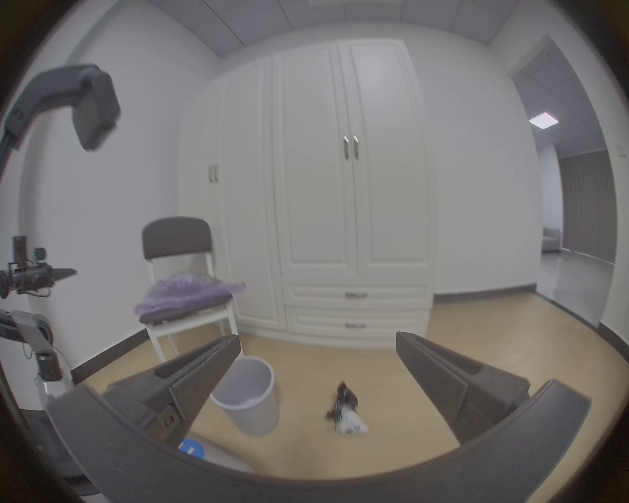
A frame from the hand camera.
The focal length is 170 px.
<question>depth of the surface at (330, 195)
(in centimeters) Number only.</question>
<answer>77.0</answer>
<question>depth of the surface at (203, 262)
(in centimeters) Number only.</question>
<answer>101.4</answer>
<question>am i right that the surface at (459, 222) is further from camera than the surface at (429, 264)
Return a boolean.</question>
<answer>true</answer>
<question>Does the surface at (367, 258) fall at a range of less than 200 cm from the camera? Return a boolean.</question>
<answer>true</answer>
